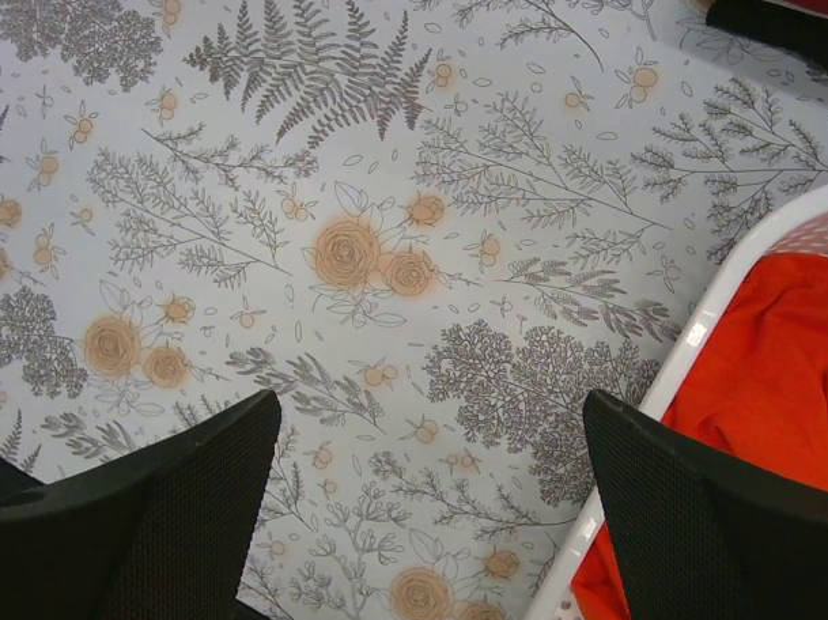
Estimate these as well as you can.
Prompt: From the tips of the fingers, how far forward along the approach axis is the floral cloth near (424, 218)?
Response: approx. 7.1 inches

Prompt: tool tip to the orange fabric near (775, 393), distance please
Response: approx. 8.4 inches

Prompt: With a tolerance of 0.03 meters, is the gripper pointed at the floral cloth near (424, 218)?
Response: no

